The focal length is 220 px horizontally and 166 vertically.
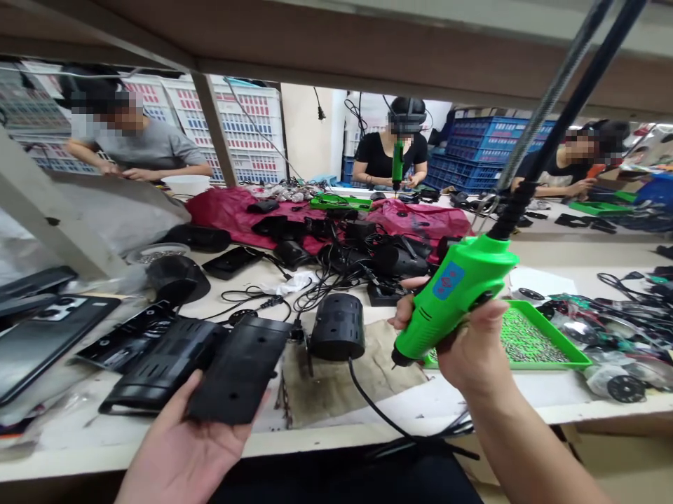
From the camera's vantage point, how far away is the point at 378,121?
154.1 centimetres

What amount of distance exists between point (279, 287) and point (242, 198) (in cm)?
61.5

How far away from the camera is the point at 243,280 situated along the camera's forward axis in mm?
483

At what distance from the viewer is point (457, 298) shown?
5.59 inches

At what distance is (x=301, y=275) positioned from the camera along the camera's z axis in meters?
0.448

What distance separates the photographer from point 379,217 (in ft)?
2.450

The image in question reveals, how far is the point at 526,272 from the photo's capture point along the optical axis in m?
0.565

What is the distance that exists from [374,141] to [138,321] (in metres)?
1.409

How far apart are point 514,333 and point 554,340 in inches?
2.39

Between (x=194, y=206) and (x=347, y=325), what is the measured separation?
0.647 metres

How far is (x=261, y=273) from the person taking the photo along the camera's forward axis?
50.8cm

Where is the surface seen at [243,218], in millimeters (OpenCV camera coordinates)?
(-311, -148, 768)

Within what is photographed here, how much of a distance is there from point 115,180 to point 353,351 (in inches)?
25.07

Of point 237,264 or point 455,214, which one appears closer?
point 237,264

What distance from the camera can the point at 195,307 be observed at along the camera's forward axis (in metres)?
0.404

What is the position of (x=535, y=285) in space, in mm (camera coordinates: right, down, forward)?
(493, 111, 512)

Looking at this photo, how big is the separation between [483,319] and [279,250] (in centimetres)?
50.4

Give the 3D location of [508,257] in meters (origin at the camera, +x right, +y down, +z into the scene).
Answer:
(0.103, 0.004, 0.126)

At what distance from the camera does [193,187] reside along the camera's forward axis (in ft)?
3.147
